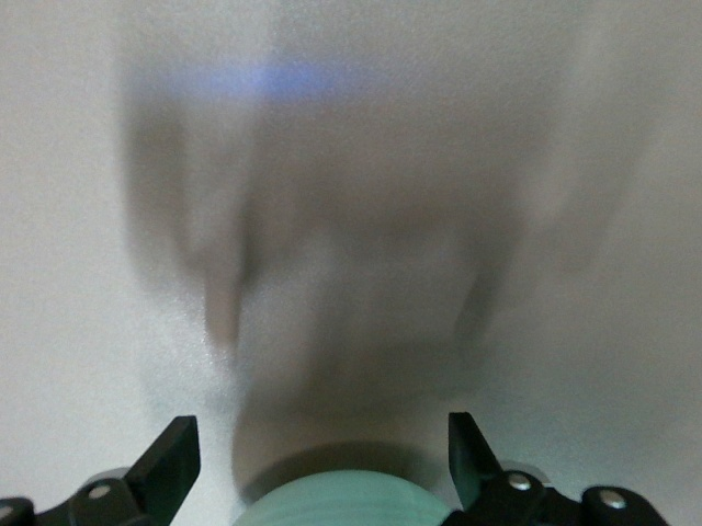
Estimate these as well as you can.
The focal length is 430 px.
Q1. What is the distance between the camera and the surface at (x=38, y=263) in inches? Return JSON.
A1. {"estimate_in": 5.5}

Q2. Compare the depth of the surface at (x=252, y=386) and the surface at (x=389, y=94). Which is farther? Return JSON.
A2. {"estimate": "surface at (x=252, y=386)"}

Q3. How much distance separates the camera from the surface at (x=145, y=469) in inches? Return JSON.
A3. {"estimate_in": 4.5}

